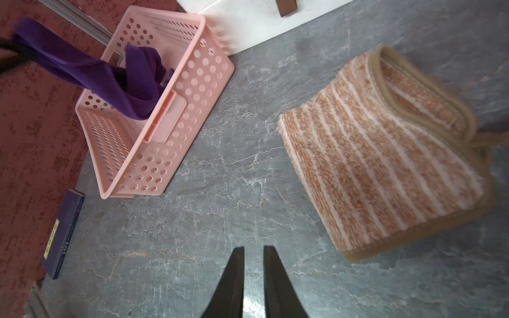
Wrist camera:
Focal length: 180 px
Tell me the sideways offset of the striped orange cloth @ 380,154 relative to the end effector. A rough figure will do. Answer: right: 4 inches
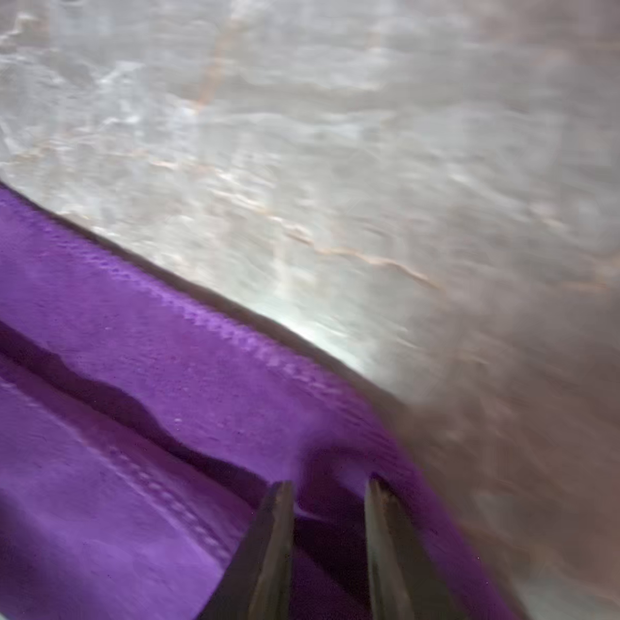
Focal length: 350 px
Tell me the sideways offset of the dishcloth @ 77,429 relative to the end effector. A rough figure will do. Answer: left: 3 inches
